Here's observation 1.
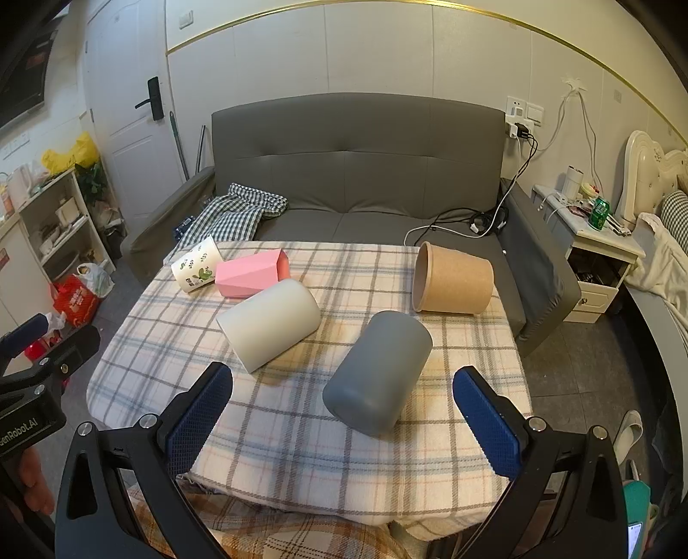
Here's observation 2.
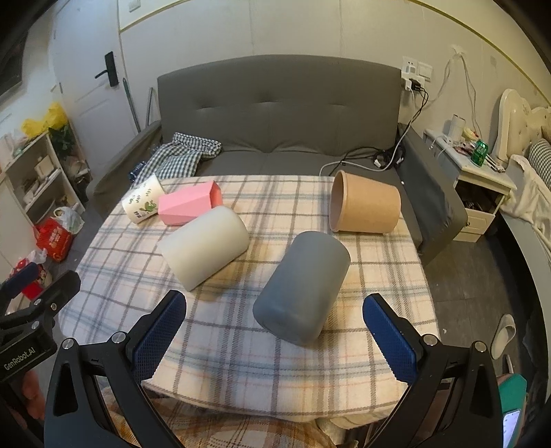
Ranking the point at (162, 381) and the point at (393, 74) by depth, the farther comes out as the point at (393, 74).
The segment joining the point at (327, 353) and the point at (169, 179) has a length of 45 centimeters.
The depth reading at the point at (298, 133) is 85 centimeters.
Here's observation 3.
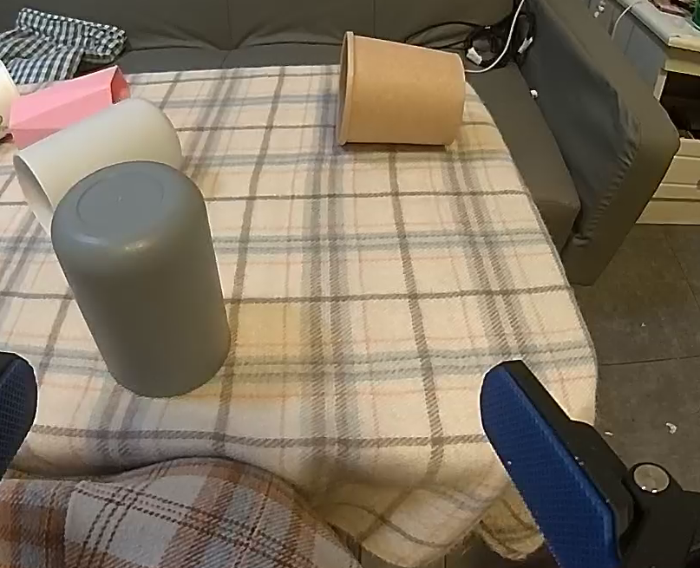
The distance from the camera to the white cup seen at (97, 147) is 30 centimeters.
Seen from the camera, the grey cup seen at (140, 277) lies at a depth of 20 centimeters.
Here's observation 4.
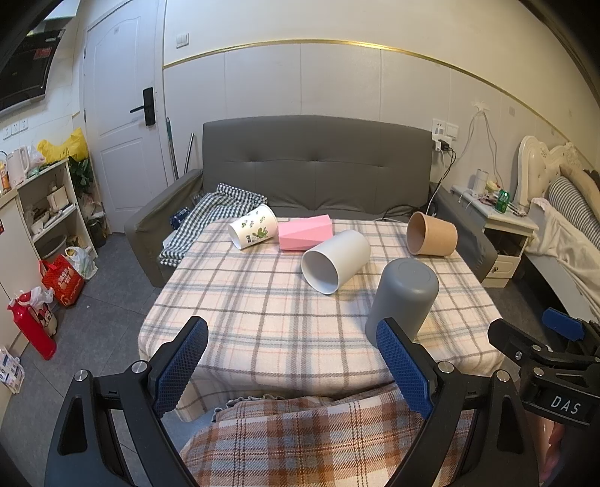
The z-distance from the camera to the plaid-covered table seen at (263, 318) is 30 centimeters.
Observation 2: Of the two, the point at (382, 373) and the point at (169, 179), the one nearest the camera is the point at (382, 373).
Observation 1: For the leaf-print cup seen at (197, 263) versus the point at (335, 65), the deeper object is the point at (335, 65).
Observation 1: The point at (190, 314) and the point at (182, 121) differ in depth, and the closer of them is the point at (190, 314).
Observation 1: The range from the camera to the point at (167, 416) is 6 centimeters.
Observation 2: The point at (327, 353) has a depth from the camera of 19 centimeters.
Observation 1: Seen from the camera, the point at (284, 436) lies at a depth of 22 centimeters.
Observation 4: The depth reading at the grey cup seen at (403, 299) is 21 centimeters.
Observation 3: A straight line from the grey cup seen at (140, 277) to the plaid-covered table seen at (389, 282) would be 16 centimeters long.
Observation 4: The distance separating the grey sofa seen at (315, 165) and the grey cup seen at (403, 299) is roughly 92 centimeters.
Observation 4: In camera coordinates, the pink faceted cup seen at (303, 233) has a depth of 40 centimeters.
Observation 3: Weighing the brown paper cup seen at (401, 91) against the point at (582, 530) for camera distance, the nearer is the point at (582, 530).
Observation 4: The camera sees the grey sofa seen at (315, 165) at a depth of 100 centimeters.
